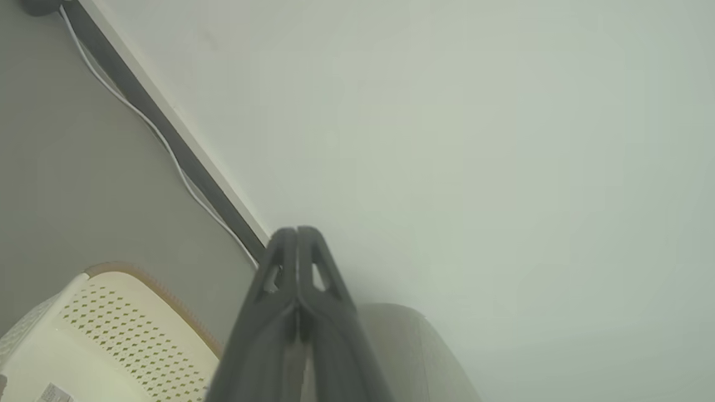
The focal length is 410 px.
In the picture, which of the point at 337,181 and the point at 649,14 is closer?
the point at 649,14

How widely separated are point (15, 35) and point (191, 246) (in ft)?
1.509

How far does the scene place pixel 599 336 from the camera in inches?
39.97

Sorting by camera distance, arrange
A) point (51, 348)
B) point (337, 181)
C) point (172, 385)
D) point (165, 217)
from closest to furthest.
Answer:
point (51, 348)
point (172, 385)
point (165, 217)
point (337, 181)

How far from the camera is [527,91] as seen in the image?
714 millimetres

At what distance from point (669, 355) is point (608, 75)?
748mm

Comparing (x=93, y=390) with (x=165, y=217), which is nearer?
(x=93, y=390)

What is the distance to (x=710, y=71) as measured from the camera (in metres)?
0.676

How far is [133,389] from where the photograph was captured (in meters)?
0.532

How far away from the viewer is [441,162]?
798 mm

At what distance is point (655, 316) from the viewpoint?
3.137ft

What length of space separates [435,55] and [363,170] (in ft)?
0.821

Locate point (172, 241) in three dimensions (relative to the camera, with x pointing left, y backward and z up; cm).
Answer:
(34.6, -73.1, -7.6)

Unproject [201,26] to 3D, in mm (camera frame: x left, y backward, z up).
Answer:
(267, -679, 306)

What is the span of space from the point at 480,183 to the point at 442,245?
16.9 centimetres

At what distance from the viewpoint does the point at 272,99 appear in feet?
2.453

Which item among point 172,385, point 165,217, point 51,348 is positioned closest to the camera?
point 51,348

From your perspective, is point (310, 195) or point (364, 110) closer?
point (364, 110)

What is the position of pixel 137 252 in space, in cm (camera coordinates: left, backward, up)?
(36.7, -64.2, -8.6)

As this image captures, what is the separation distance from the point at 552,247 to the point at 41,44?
1.030 m

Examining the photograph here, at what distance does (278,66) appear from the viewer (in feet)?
2.337

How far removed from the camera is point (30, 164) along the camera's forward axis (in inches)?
20.39

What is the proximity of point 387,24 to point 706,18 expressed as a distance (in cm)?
46.6
